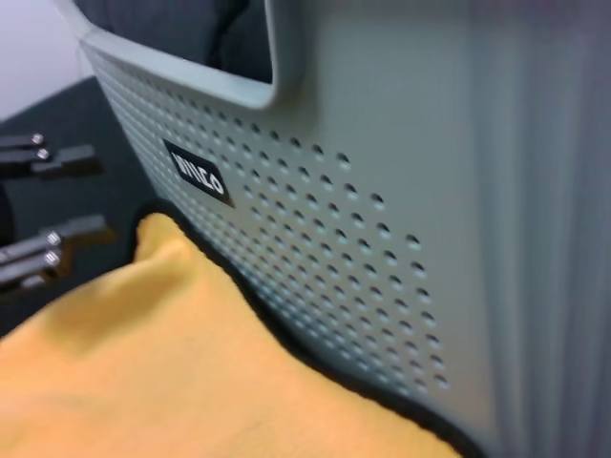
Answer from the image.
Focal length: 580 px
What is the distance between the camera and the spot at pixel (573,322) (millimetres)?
143 millimetres
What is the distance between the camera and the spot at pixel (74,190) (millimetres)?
515 millimetres
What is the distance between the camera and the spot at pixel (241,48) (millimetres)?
184 millimetres
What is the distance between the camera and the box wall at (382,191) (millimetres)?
163 millimetres
